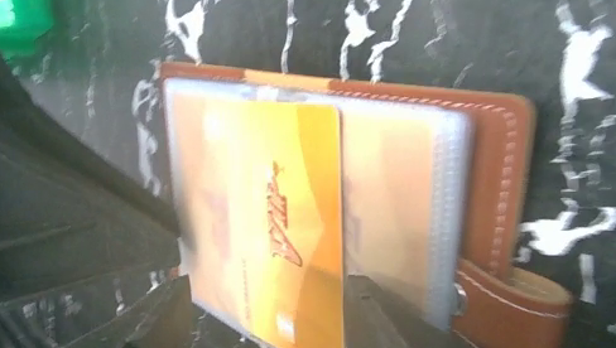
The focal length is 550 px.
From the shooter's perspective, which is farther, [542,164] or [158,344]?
[542,164]

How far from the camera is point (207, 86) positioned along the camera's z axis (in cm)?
20.0

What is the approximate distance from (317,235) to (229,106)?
0.06 m

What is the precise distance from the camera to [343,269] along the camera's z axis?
16.2 cm

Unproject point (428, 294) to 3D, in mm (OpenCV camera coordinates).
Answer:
(31, 31, 142)

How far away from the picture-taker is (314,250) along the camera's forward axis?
168 mm

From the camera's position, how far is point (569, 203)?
130 millimetres

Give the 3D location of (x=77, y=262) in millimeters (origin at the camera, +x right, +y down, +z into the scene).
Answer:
(-86, 33, 197)

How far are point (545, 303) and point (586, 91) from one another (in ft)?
0.16

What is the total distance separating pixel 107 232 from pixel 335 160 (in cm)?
9.6

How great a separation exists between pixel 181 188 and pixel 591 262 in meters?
0.15

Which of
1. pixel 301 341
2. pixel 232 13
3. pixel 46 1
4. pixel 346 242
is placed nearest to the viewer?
pixel 346 242

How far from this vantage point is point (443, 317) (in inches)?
5.54

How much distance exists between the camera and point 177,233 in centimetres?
22.2

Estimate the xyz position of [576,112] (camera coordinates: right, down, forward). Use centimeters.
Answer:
(6.0, -1.3, 12.8)

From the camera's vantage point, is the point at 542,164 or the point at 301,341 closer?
the point at 542,164

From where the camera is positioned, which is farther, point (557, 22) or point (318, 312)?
point (318, 312)

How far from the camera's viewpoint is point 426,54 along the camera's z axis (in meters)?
0.15

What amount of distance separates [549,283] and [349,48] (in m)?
0.09

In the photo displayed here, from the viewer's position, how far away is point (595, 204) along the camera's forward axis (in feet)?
0.42

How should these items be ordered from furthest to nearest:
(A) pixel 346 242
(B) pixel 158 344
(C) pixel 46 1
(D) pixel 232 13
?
(C) pixel 46 1, (D) pixel 232 13, (A) pixel 346 242, (B) pixel 158 344

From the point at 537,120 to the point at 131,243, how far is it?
145 mm

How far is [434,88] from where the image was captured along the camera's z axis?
0.14 meters
